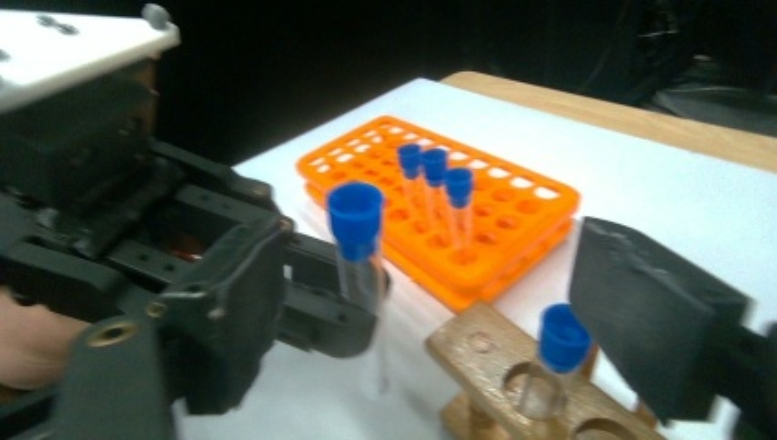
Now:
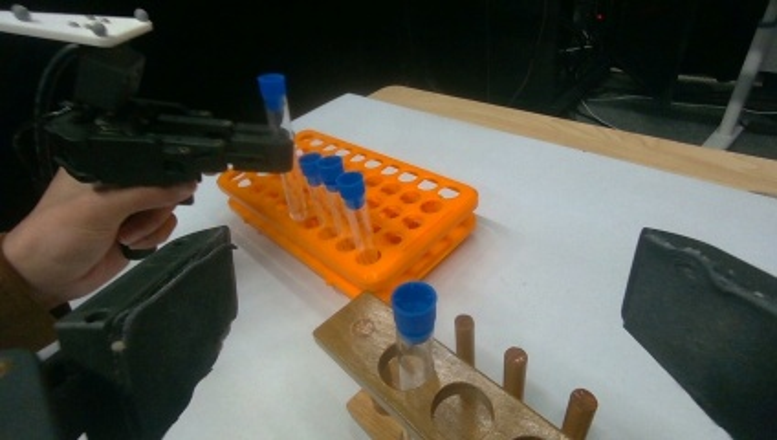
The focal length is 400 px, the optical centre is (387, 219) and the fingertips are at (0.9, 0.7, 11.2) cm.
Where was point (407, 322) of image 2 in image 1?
[561, 351]
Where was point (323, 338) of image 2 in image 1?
[436, 349]
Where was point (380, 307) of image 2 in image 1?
[498, 321]
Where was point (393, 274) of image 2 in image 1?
[489, 277]
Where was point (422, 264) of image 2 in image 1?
[515, 268]
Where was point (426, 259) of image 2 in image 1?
[520, 263]
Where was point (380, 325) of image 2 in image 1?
[500, 342]
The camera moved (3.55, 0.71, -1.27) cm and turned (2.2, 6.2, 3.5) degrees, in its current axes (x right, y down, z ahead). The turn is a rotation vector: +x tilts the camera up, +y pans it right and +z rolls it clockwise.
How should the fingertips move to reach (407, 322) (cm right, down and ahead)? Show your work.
Same point in image 1: (561, 351)
Lens distortion: small
Corrected for the turn = (561, 351) rotated by (-2.2, -6.2, -3.5) degrees = (521, 353)
Disparity in x = 521 - 407 = 114 px
Pixels from centre = 521 - 387 = 134 px
Depth = (focal length * move right - pixels from centre * move ahead) / disparity = (400 * 3.55 - 134 * (-1.27)) / 114 = (1420 - (-170.18)) / 114 = 1590.18 / 114 = 13.9 cm
Right of the camera = (x - centre x) * depth / focal length = (407 - 387) * 13.9 / 400 = 0.7 cm
Down from the camera = (y - centre y) * depth / focal length = (322 - 219) * 13.9 / 400 = 3.6 cm
Offset = (right, down, depth) - fingertips = (0.7, 3.6, 13.9) - (0.9, 0.7, 11.2) = (-0.2, 2.9, 2.7) cm
Between the fingers? no
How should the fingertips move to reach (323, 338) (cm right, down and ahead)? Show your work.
Same point in image 1: (436, 349)
Lens distortion: small
Corrected for the turn = (436, 349) rotated by (-2.2, -6.2, -3.5) degrees = (401, 363)
Disparity in x = 401 - 323 = 78 px
Pixels from centre = 401 - 387 = 14 px
Depth = (focal length * move right - pixels from centre * move ahead) / disparity = (400 * 3.55 - 14 * (-1.27)) / 78 = (1420 - (-17.78)) / 78 = 1437.78 / 78 = 18.4 cm
Right of the camera = (x - centre x) * depth / focal length = (323 - 387) * 18.4 / 400 = -2.9 cm
Down from the camera = (y - centre y) * depth / focal length = (338 - 219) * 18.4 / 400 = 5.5 cm
Offset = (right, down, depth) - fingertips = (-2.9, 5.5, 18.4) - (0.9, 0.7, 11.2) = (-3.8, 4.8, 7.2) cm
Between the fingers? no
